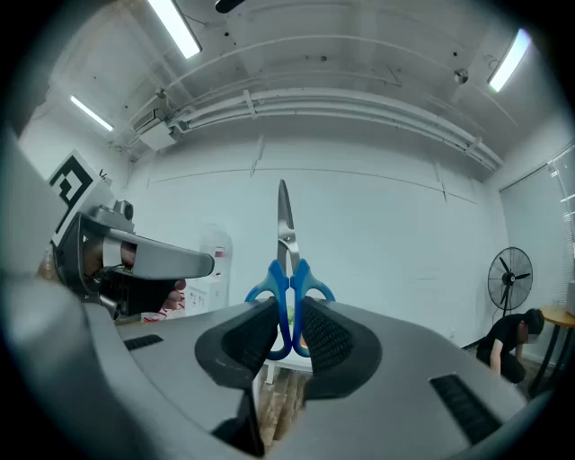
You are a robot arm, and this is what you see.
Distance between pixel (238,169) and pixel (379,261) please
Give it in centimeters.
188.7 centimeters
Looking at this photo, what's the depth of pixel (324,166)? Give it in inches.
Maybe 56.5 inches.
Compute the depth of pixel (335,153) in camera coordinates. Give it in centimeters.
Around 146.2 centimeters.
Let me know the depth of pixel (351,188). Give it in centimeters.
The camera is 133.8 centimeters from pixel (351,188).
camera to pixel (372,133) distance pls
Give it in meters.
Depth: 1.483 meters.
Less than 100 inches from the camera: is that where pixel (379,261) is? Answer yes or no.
yes
